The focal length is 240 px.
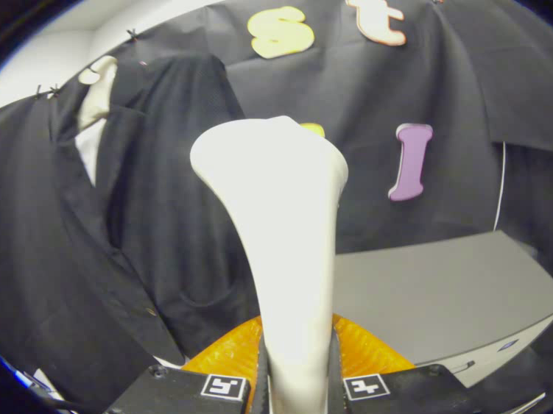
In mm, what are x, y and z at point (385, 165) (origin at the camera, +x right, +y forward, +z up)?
(341, 703, 157)

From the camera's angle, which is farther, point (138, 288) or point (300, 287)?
point (138, 288)

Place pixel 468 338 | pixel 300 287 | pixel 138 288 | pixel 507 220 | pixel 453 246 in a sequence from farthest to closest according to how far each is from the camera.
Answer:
pixel 507 220, pixel 453 246, pixel 138 288, pixel 468 338, pixel 300 287

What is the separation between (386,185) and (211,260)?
63.4cm

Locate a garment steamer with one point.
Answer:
(282,232)

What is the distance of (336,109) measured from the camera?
638 millimetres

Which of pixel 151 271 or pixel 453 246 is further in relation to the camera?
pixel 453 246

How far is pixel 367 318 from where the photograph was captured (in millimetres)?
333

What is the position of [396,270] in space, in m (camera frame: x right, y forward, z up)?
(0.242, 0.429, -0.144)

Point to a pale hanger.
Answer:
[97,96]

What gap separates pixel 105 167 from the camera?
0.277m

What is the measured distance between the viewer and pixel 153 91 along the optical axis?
0.265 meters

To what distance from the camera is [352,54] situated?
21.70 inches

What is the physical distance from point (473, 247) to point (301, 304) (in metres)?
0.540

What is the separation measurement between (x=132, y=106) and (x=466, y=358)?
647 millimetres

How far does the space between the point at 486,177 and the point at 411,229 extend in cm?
37.6

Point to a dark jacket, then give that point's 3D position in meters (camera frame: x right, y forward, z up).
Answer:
(119, 247), at (-0.250, 0.318, -0.065)

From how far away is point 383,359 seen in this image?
0.077 metres

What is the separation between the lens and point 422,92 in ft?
1.892

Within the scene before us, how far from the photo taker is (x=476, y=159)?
0.602 m

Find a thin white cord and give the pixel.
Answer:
(501, 188)
